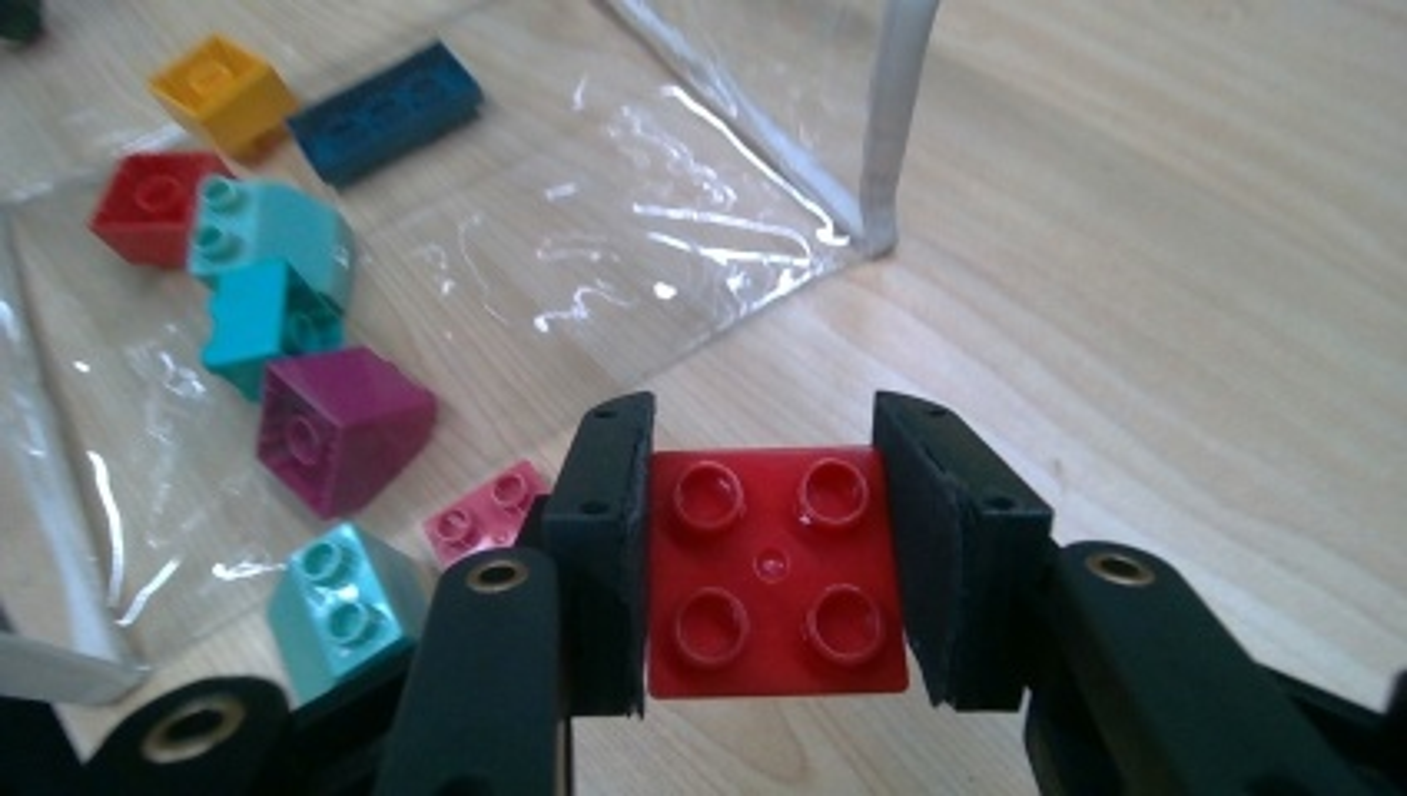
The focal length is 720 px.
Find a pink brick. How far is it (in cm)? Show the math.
Position in the image: (482, 509)
Edges: (437, 552), (543, 484)
Span in the image = sqrt((543 - 437)^2 + (552 - 484)^2) = 126 px
Actual span: about 3.1 cm
Distance from the camera = focal length * actual span / span in the image = 720 * 3.1 / 126 = 17.7 cm
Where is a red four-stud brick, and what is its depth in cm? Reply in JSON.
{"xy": [774, 575], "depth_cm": 9.1}
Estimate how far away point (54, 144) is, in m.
0.272
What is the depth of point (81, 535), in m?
0.195
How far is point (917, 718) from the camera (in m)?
0.166
